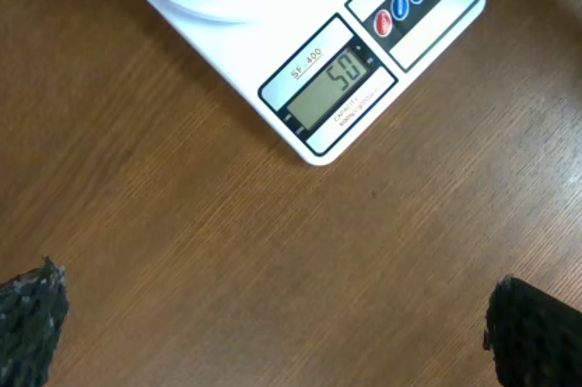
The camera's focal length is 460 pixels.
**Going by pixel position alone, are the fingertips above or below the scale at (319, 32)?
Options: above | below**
below

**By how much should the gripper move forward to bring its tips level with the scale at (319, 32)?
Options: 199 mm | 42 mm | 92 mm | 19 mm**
199 mm

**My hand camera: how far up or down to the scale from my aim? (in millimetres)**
Up by 10 mm.

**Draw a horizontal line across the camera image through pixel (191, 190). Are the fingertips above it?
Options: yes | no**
no

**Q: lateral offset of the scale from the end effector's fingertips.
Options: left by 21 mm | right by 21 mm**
right by 21 mm

